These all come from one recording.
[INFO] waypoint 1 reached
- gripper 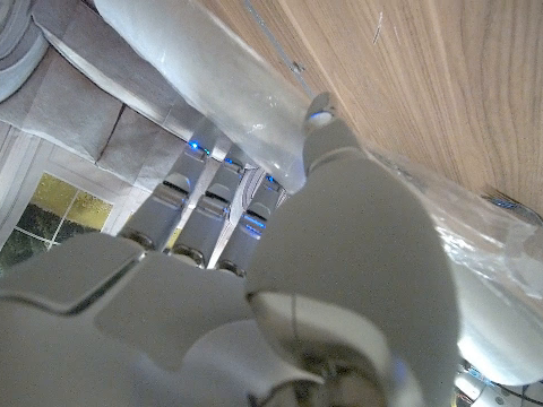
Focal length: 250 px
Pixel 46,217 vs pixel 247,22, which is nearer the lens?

pixel 247,22

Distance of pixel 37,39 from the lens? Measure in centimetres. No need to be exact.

about 47 cm

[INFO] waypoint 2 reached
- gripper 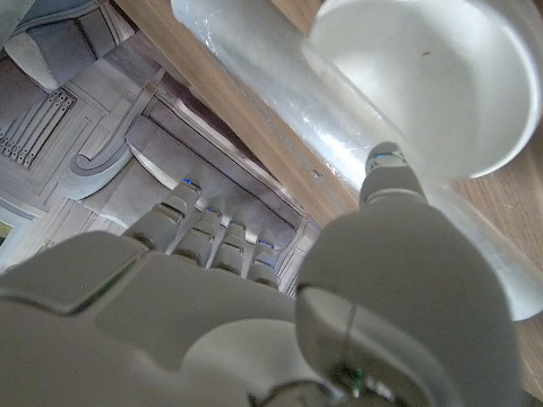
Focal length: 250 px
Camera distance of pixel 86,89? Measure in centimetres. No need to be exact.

about 58 cm

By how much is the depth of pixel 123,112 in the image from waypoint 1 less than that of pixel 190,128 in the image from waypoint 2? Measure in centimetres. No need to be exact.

10 cm

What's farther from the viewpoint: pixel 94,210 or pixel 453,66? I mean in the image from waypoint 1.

pixel 94,210

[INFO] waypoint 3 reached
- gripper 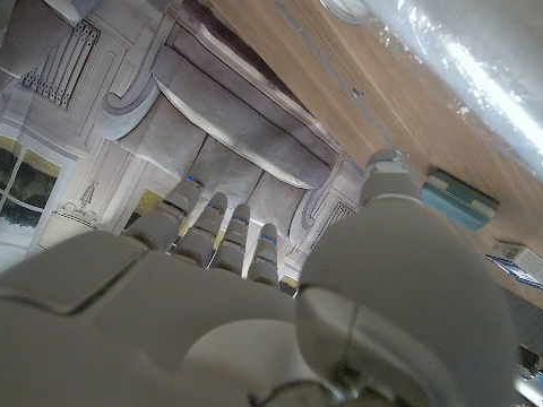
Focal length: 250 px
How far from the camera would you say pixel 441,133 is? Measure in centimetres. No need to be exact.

about 39 cm

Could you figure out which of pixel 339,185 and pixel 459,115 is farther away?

pixel 339,185

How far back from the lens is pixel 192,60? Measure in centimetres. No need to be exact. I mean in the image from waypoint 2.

about 52 cm

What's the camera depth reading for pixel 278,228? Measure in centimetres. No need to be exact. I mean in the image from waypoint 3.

about 85 cm

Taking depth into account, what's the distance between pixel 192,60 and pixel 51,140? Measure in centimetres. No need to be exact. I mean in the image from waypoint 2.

about 37 cm

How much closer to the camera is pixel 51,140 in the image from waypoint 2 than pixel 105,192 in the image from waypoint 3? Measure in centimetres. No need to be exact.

12 cm

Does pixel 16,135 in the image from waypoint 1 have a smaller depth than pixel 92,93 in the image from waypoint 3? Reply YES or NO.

YES

